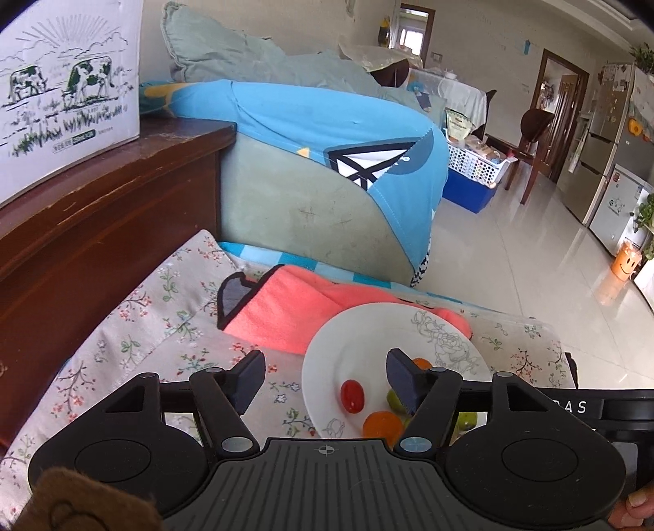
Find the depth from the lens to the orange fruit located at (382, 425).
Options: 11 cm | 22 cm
22 cm
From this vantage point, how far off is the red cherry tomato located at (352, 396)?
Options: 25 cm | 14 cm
25 cm
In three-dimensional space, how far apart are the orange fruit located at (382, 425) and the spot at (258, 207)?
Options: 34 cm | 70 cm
34 cm
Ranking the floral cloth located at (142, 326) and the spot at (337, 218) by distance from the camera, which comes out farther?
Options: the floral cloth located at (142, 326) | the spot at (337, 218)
the spot at (337, 218)
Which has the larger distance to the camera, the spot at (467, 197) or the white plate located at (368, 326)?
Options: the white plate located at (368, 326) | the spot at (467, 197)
the spot at (467, 197)
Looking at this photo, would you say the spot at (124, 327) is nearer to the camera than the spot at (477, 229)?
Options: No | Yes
Yes
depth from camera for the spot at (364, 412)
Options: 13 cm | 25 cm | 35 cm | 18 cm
25 cm
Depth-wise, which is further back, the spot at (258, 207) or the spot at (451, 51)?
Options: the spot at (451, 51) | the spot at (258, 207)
the spot at (451, 51)
